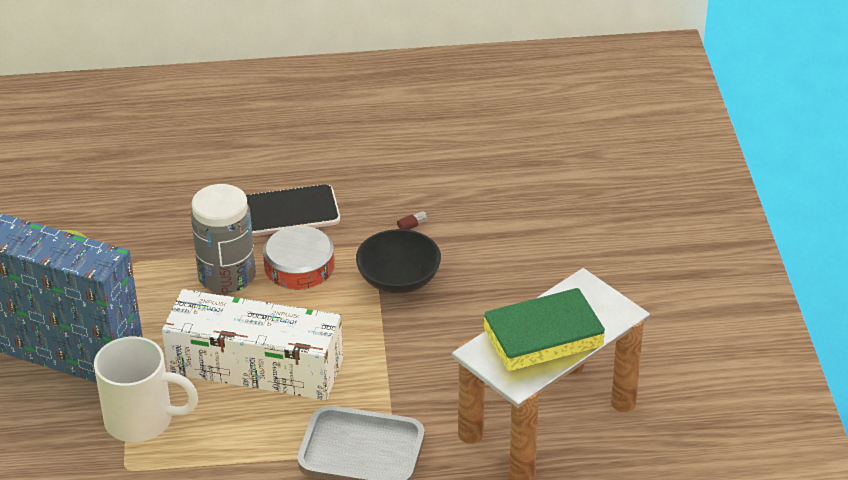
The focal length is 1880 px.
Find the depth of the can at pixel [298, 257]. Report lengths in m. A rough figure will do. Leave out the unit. 2.2
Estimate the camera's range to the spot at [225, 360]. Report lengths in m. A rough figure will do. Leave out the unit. 2.1
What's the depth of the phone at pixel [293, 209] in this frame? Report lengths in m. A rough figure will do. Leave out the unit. 2.4
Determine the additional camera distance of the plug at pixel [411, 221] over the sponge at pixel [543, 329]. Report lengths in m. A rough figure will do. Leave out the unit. 0.4
